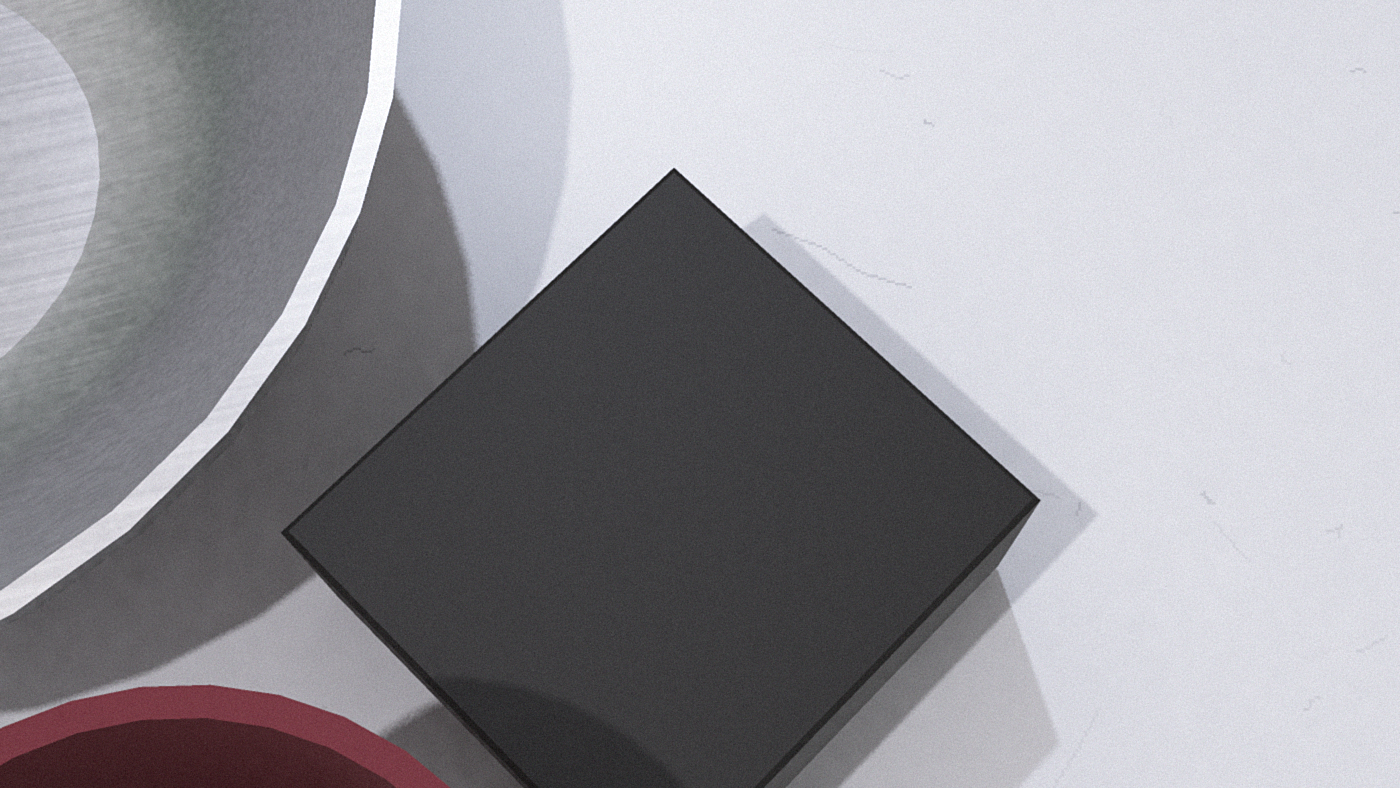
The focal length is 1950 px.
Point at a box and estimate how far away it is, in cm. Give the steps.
Position in the image: (664, 518)
Endpoints: (465, 726), (862, 339)
Size in pixels = sqrt((862 - 465)^2 + (726 - 339)^2) = 554 px
Physical size ≈ 6.7 cm
Distance from the camera = focal length * physical size / size in pixels = 1950 * 6.7 / 554 = 23.6 cm
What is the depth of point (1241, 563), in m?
0.270
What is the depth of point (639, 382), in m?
0.239
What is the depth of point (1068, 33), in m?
0.295
